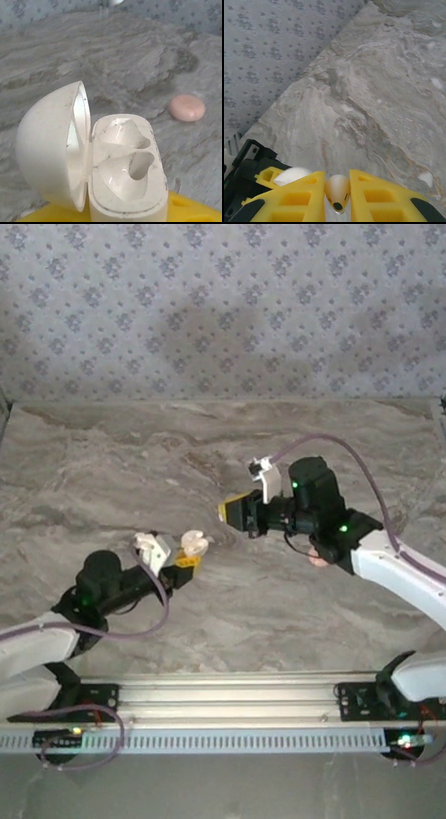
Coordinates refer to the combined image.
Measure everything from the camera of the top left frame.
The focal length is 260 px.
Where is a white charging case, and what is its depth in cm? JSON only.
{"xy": [126, 182], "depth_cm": 7.0}
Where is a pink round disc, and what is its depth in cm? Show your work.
Location: (187, 108)
Edges: (168, 108), (205, 108)
Size in pixels = 205 - 168 = 37 px
Actual size ≈ 5.0 cm
Distance from the camera = focal length · actual size / size in pixels = 260 · 5.0 / 37 = 35.1 cm
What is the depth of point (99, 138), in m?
0.081
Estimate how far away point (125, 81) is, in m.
0.441
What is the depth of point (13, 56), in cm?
49.3
